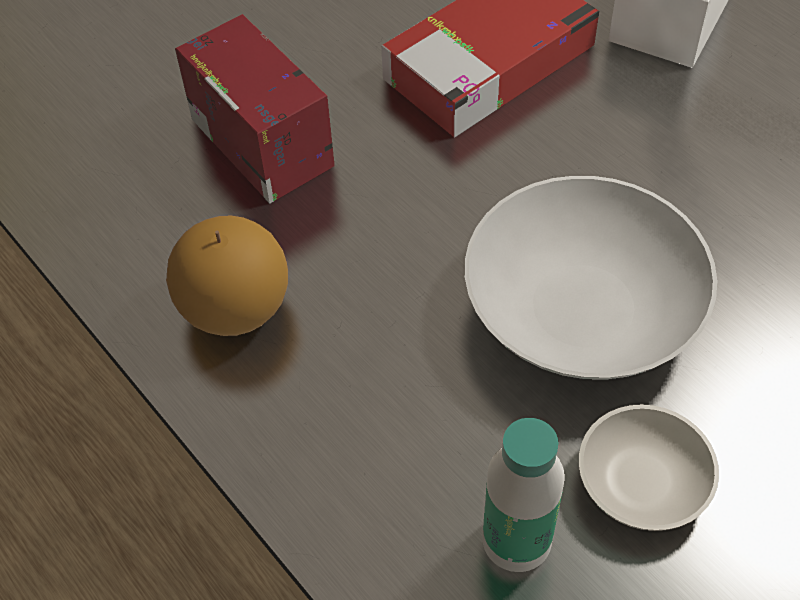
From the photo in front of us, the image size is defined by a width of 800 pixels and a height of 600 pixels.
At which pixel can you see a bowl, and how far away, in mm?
(649, 467), 764 mm

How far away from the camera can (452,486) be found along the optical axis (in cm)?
76.4

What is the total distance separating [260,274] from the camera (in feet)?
2.582

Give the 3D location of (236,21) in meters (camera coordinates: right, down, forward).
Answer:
(-0.127, -0.217, 0.911)

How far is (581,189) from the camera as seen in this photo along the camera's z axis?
0.857m

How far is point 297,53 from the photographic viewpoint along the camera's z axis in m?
1.002

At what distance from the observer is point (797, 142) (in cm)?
93.0

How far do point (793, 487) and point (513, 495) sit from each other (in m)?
0.219

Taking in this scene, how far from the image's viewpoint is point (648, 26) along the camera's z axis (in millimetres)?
967

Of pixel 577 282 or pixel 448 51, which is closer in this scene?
pixel 577 282

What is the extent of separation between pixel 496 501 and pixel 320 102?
346 mm

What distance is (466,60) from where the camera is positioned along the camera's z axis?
937 mm

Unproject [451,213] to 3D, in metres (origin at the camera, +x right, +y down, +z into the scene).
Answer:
(0.039, -0.066, 0.896)

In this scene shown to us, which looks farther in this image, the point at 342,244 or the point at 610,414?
the point at 342,244

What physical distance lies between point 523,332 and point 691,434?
13.6 cm

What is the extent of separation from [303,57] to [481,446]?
399 mm

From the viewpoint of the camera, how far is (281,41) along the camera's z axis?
1.011 metres

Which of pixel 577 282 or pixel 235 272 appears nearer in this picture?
pixel 235 272
